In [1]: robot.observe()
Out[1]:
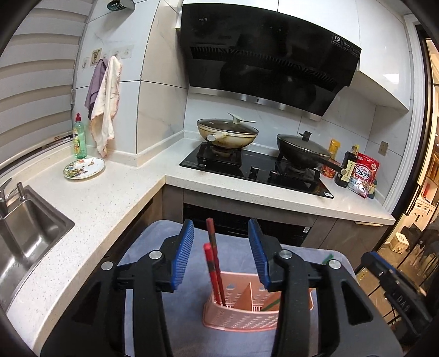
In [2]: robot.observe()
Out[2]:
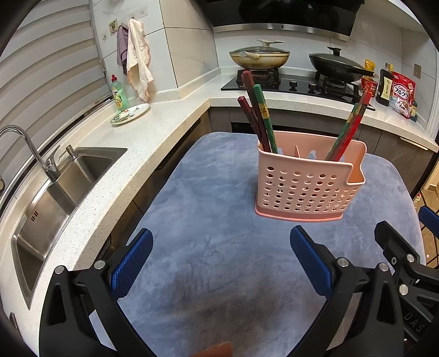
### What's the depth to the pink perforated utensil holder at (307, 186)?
0.223 metres

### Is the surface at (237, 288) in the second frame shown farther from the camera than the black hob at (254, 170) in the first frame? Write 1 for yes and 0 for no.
0

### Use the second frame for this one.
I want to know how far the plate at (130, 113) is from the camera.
0.678 metres

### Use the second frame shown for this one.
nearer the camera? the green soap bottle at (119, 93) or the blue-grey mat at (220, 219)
the blue-grey mat

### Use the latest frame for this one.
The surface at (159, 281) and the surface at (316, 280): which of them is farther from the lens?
the surface at (159, 281)

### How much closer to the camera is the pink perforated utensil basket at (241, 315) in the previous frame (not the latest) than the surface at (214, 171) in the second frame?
0.221 metres

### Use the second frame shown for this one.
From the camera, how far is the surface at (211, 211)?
0.325 metres

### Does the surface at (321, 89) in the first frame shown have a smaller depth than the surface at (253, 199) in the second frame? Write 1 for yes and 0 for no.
0

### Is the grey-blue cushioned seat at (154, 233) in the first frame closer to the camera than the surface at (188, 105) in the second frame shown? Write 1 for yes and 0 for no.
1

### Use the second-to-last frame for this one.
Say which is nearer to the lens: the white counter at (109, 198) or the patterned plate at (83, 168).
the white counter

